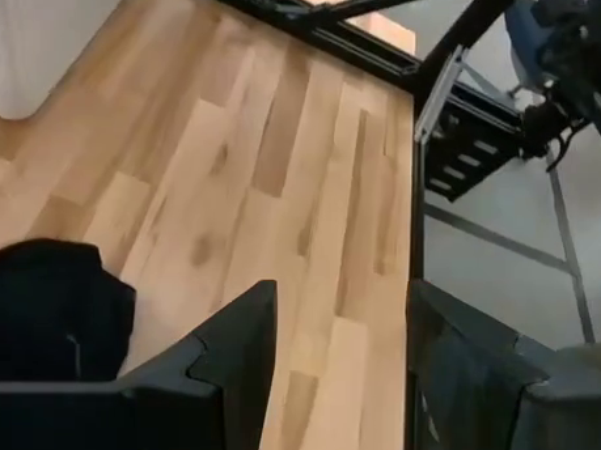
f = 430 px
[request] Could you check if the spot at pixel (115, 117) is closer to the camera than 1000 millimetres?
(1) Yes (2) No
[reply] 1
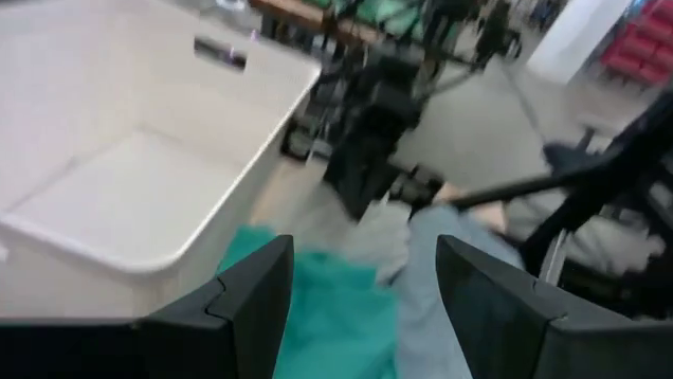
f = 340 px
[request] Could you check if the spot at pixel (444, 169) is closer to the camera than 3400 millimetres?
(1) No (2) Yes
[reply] 2
